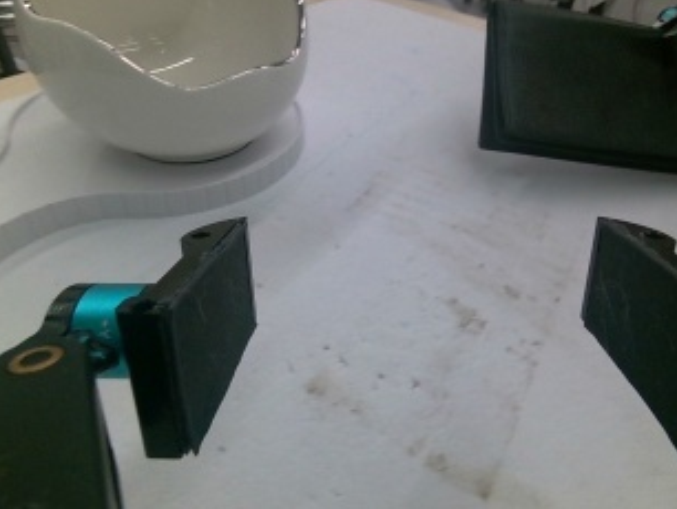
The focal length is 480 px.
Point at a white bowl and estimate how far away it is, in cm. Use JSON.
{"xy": [167, 58], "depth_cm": 29.0}
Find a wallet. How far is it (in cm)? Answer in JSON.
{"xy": [605, 94], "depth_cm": 32.3}
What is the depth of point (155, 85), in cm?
20.4
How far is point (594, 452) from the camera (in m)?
0.177
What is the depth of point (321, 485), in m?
0.156
